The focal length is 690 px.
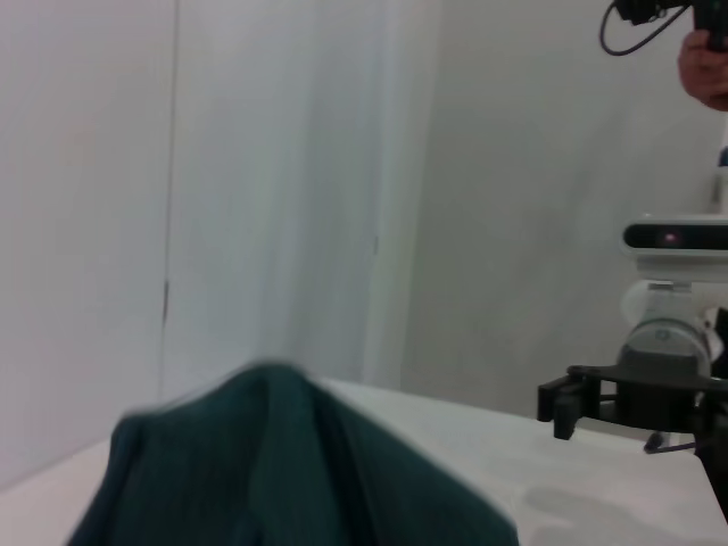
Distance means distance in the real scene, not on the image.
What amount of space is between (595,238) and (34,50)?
1156 mm

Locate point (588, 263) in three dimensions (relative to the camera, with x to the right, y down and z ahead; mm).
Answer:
(470, -26, 1412)

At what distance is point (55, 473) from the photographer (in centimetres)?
57.7

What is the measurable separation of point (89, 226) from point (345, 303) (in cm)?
62.7

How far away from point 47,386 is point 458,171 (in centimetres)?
104.1

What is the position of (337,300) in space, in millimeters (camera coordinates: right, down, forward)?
(-32, 41, 1134)

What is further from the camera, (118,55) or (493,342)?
(493,342)

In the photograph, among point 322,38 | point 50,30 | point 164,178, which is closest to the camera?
point 50,30

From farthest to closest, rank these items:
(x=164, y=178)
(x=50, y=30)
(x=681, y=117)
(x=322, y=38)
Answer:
(x=681, y=117), (x=322, y=38), (x=164, y=178), (x=50, y=30)

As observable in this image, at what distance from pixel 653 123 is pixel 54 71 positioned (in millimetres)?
1182

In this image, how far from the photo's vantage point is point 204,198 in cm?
72.8

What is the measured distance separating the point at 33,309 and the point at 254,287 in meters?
0.350

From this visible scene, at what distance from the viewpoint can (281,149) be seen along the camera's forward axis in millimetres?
871

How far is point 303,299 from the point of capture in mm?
1013

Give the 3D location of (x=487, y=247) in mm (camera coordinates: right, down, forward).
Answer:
(272, -60, 1446)

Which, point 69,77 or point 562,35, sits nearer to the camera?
point 69,77

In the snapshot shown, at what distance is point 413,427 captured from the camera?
2.473 ft

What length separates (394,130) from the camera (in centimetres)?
125.5

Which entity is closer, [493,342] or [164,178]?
[164,178]

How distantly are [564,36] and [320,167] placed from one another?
69.6 cm

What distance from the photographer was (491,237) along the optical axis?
1.442m

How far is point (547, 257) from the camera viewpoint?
4.676ft

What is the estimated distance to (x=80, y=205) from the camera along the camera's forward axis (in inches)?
22.27
